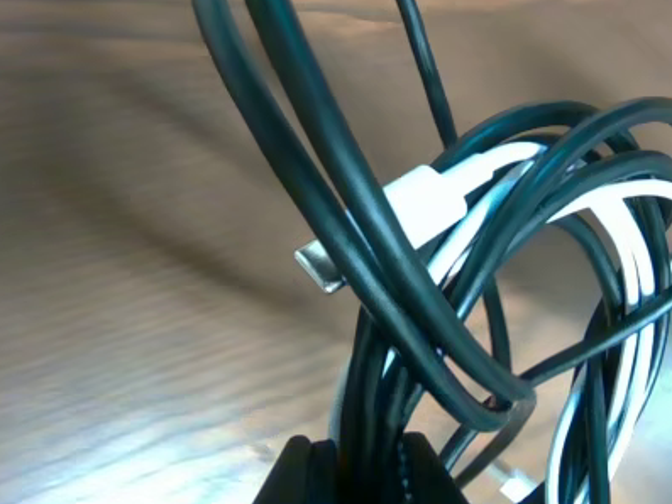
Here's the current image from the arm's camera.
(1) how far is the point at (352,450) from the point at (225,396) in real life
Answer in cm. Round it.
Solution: 17 centimeters
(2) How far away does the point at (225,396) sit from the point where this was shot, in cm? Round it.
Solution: 24 centimeters
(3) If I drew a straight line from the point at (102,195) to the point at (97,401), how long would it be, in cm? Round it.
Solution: 8 centimeters
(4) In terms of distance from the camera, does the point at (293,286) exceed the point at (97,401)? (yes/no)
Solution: yes
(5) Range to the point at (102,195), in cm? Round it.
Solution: 23 centimeters
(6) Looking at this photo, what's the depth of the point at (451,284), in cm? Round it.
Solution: 9 centimeters
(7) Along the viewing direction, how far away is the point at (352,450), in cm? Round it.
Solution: 8 centimeters
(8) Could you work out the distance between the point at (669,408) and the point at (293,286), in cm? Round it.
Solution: 27 centimeters
